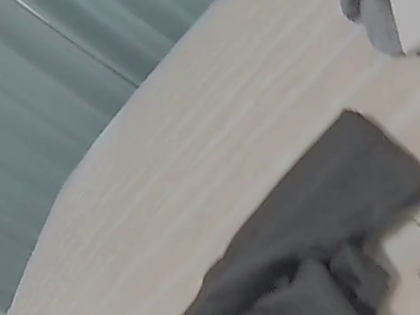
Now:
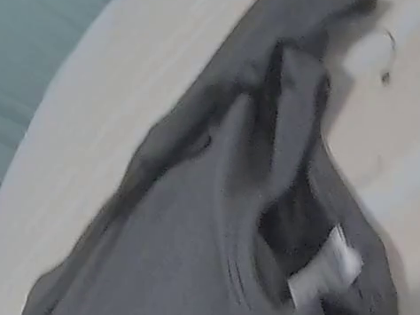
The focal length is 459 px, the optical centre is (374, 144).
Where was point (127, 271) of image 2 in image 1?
out of view
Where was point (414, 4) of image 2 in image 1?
out of view
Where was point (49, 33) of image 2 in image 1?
[51, 145]
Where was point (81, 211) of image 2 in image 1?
out of view
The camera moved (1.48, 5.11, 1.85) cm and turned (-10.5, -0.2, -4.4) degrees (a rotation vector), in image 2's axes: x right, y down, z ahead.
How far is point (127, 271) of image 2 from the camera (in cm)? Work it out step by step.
In image 1: out of view, so can't triangulate
Depth by eye ≈ 24.1 cm
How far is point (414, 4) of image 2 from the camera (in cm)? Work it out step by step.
In image 1: out of view, so can't triangulate
Depth by eye ≈ 20.8 cm
